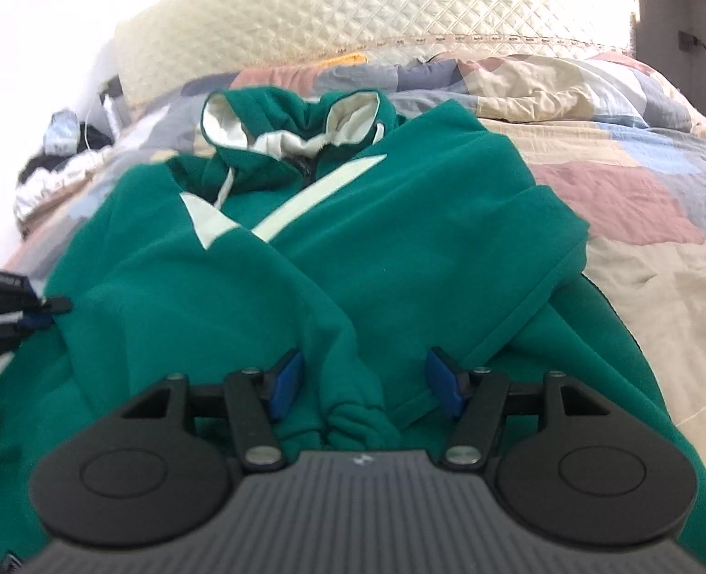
Query: In this picture, how far from the camera is the bed at (635, 276)?
Result: 20.7 cm.
Query: In terms of distance to the camera, which is greater: pixel (483, 171) or the quilted headboard at (358, 31)?
Result: The quilted headboard at (358, 31).
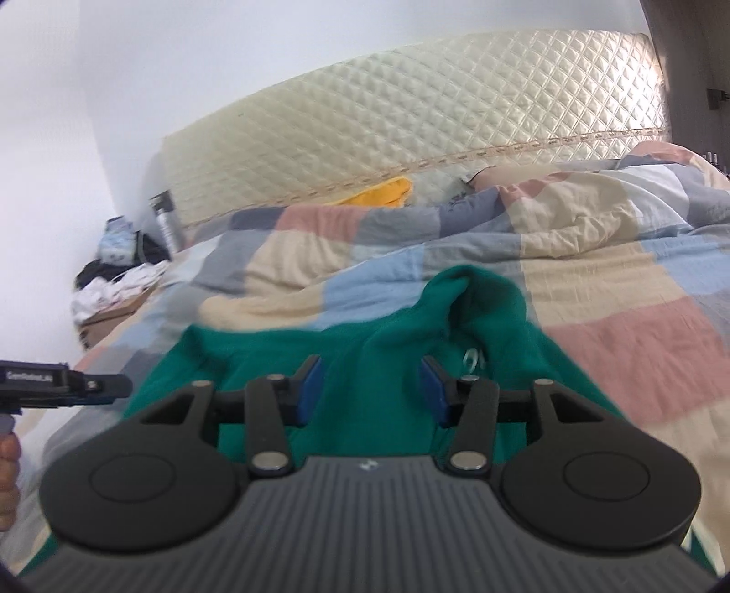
Query: In this picture, how far from the camera is pixel (644, 367)?
Result: 26.5 cm.
Query: In terms of distance to the camera, which is greater: pixel (535, 44) or pixel (300, 549)?
Result: Pixel (535, 44).
